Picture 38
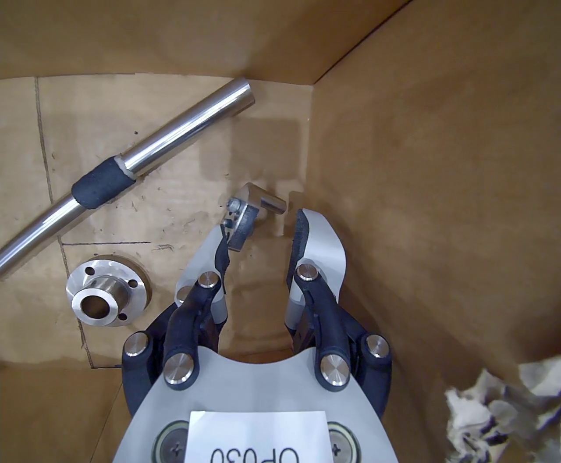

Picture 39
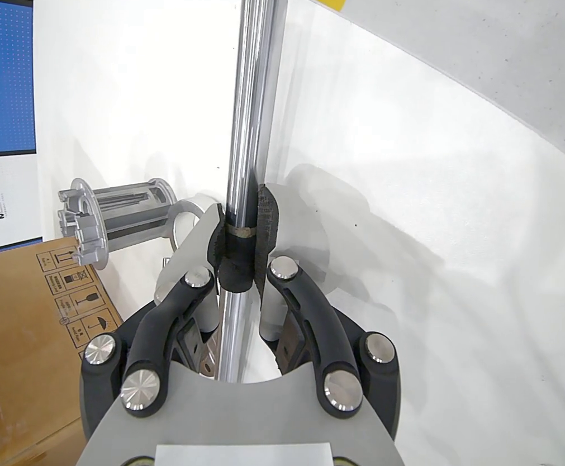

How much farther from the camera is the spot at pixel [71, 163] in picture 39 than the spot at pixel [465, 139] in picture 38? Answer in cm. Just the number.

25.1

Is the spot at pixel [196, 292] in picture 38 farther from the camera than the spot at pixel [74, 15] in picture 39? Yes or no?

No.

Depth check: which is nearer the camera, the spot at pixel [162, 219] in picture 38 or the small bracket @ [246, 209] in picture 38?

small bracket @ [246, 209] in picture 38

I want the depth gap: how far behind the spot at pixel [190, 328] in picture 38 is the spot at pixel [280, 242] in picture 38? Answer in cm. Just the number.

9.8

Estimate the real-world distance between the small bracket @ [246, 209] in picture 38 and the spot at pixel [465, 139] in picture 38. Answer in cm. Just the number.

9.8

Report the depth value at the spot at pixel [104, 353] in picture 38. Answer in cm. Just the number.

16.3

